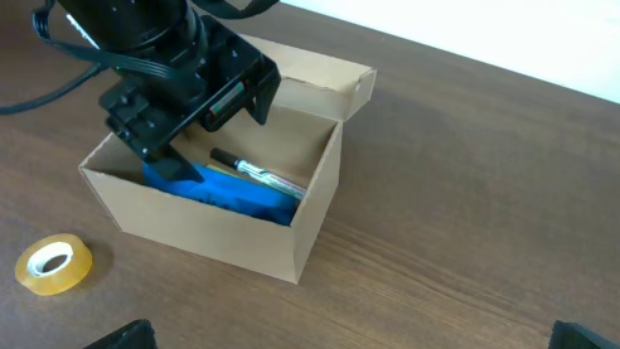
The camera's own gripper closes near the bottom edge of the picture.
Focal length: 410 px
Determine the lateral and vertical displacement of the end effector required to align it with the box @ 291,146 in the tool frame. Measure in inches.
2.9 to the left, then 2.8 down

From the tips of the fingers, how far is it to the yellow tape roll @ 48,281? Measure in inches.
15.3

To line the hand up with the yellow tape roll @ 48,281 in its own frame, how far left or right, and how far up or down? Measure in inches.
11.0 to the left, then 6.1 down

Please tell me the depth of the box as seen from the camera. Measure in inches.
17.7

